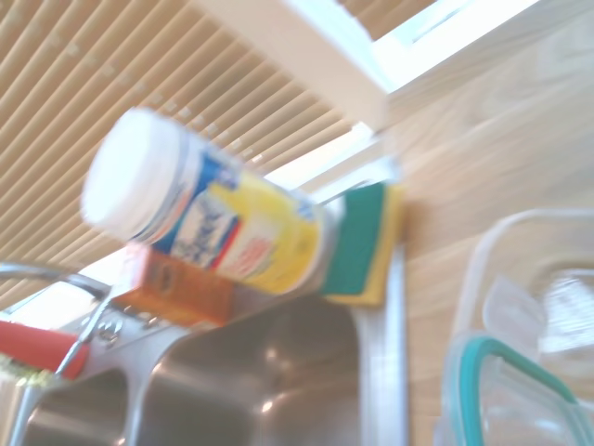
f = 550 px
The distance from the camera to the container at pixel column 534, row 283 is 39 centimeters.
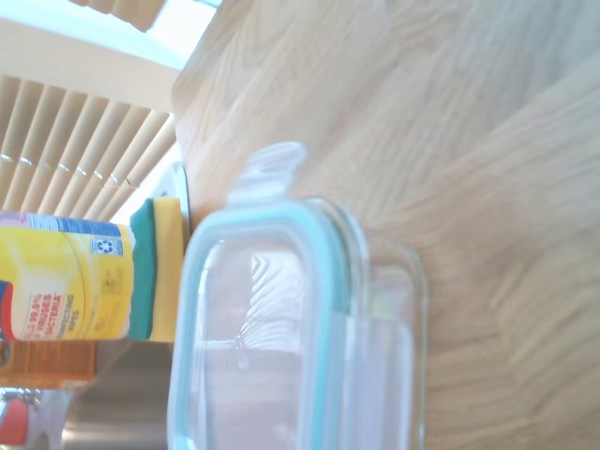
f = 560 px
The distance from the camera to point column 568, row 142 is 19 centimeters.
